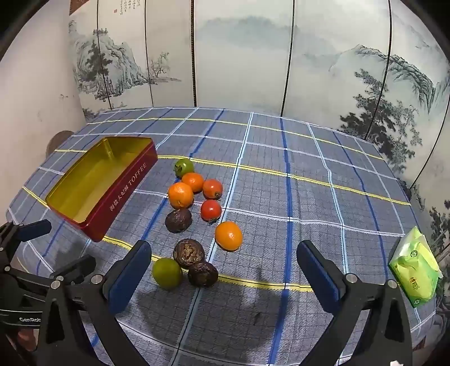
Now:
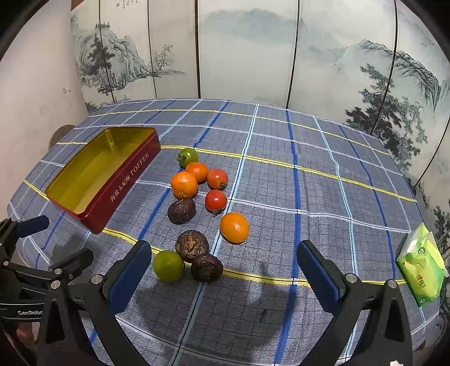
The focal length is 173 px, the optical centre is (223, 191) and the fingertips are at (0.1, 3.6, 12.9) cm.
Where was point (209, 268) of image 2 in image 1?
[205, 274]
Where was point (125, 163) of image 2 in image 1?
[124, 173]
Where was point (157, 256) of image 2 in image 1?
[156, 263]
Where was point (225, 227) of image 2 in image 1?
[220, 235]
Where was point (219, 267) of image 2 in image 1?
[215, 274]
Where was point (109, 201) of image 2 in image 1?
[109, 210]
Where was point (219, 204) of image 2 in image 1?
[214, 213]
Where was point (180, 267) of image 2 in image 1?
[178, 273]
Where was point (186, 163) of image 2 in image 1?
[182, 174]
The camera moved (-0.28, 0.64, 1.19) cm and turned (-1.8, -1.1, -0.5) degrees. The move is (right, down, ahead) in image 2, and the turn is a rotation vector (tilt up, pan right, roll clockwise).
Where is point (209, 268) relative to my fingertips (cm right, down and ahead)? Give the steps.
Same point in image 1: (205, 274)
Lens distortion: small
Corrected for the turn = (205, 274) rotated by (1.8, 1.1, 0.5) degrees = (208, 267)
Shift in x = 208 - 209 = -1 px, too small to triangulate
Depth: about 17.0 cm
Right of the camera: about -1.5 cm
Down from the camera: about 8.2 cm
From the fingertips = (right, down, depth) - fingertips = (-1.5, 8.2, 17.0) - (0.1, 3.6, 12.9) = (-1.6, 4.6, 4.1) cm
Would the fingertips close on that exact spot? no
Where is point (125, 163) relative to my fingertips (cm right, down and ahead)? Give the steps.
Same point in image 1: (124, 173)
Lens distortion: too large to triangulate
Depth: about 25.3 cm
Right of the camera: about -16.3 cm
Down from the camera: about -4.6 cm
From the fingertips = (right, down, depth) - fingertips = (-16.3, -4.6, 25.3) - (0.1, 3.6, 12.9) = (-16.4, -8.2, 12.4) cm
Would the fingertips close on that exact spot? no
